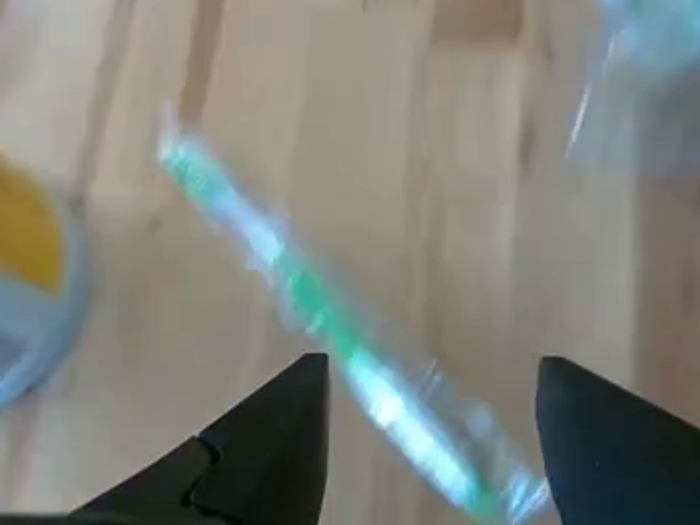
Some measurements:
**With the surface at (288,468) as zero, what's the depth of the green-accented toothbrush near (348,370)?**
0.158 m.

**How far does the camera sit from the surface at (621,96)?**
0.248 m.

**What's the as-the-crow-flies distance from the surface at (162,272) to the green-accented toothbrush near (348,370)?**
0.087 m.

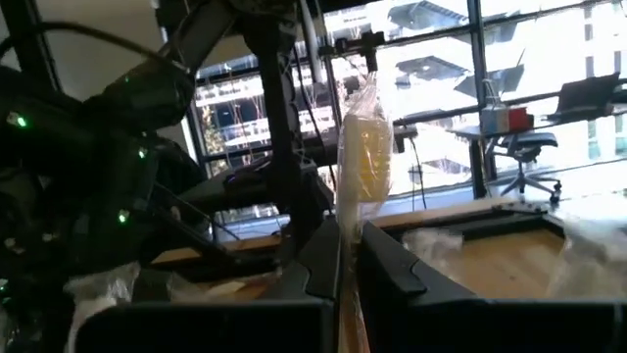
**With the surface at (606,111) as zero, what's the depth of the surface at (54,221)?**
-1.638 m.

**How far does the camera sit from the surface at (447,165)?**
3.267 m.

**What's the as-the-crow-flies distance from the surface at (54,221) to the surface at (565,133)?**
3.738 m.

